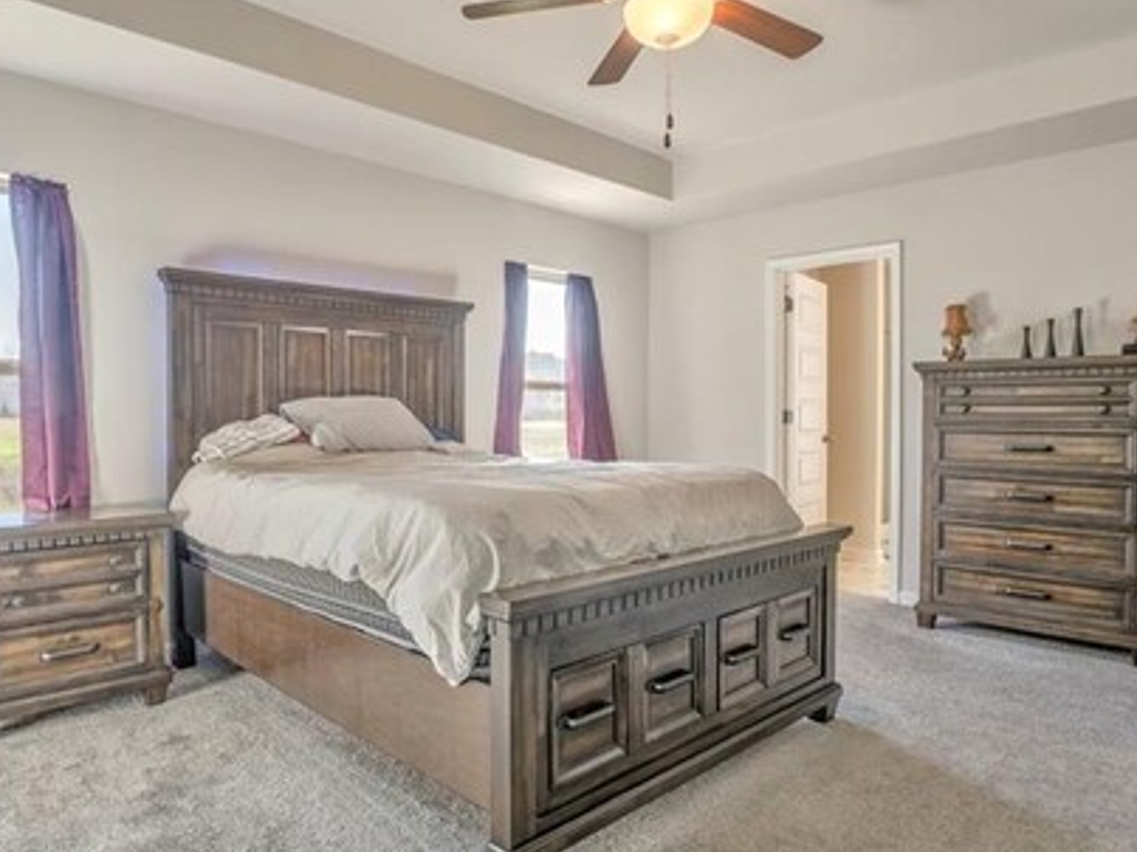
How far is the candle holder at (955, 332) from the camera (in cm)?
443.4
